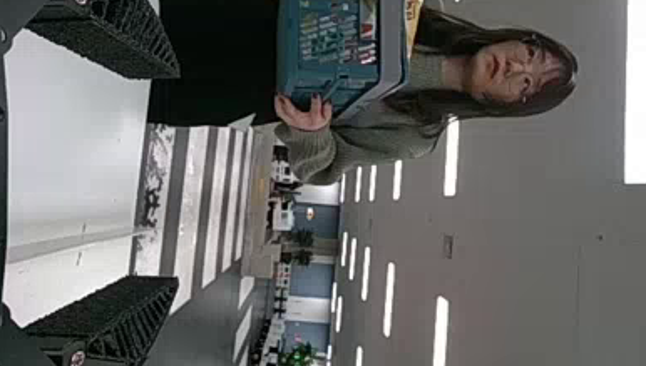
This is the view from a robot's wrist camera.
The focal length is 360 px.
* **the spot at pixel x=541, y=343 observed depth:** 249.8 cm
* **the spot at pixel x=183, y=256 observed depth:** 318.5 cm
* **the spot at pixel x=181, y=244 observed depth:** 308.9 cm
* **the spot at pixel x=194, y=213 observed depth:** 340.3 cm
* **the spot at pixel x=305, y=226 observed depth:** 1489.6 cm
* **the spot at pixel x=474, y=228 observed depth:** 359.5 cm
